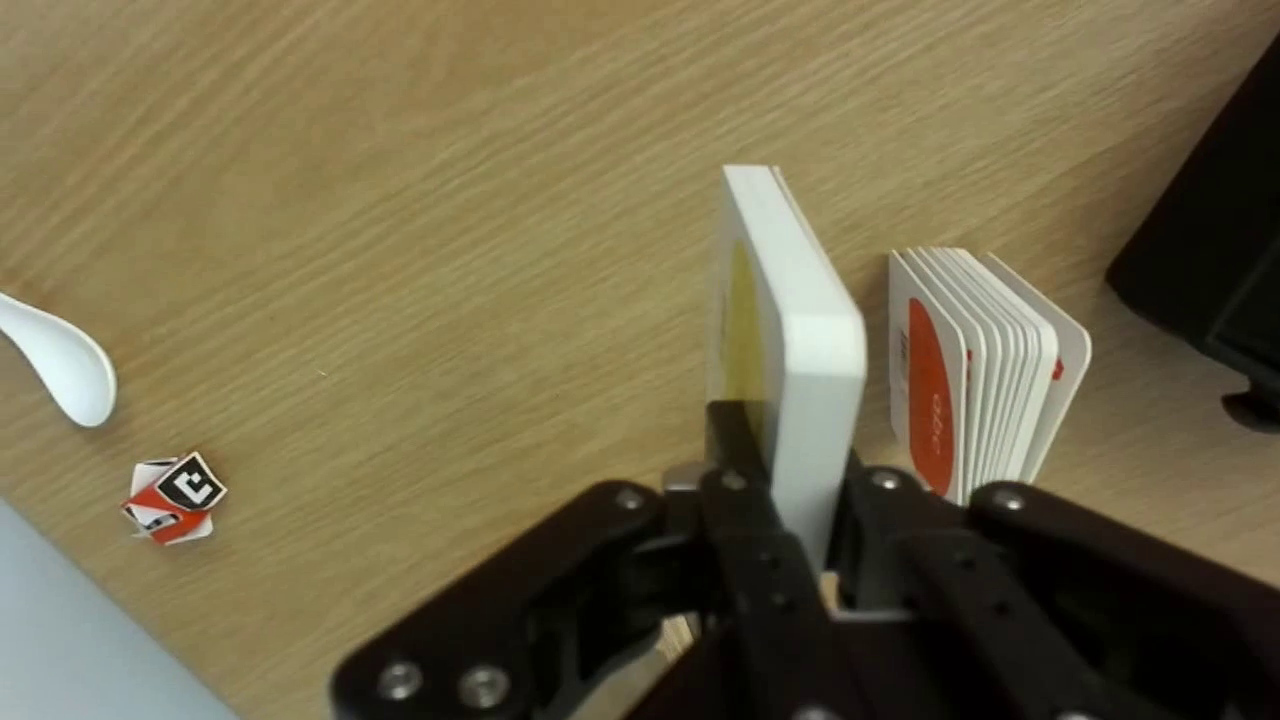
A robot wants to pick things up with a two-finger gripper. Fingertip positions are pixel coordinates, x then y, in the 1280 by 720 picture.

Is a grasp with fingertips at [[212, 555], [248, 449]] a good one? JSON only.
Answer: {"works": false, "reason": "slips"}

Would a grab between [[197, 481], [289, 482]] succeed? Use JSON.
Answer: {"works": false, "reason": "finger_hits_object"}

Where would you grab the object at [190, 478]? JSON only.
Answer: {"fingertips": [[136, 447], [220, 533]]}

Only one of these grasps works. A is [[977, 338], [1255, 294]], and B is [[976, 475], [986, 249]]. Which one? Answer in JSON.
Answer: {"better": "B", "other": "finger_hits_object"}

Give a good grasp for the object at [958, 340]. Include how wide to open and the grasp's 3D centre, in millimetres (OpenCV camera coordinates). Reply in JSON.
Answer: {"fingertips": [[868, 389], [1091, 402]], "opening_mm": 79, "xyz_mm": [122, 11, 264]}

